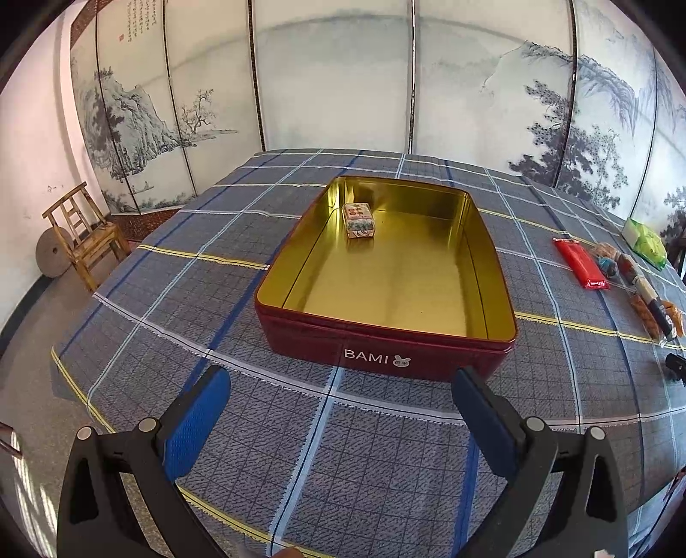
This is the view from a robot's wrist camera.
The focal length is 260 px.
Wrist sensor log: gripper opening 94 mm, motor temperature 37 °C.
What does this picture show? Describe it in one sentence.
A gripper is held over a table with a blue and grey checked cloth, on which sit a red container with a gold interior holding a small box, and several packaged items to the right, with a painted landscape screen behind.

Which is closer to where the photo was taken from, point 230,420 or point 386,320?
point 230,420

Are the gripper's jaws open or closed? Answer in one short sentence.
The gripper's jaws are open.

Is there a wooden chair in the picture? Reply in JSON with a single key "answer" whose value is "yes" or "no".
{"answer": "yes"}

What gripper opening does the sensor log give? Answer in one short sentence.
The log gives a gripper opening of 94 mm.

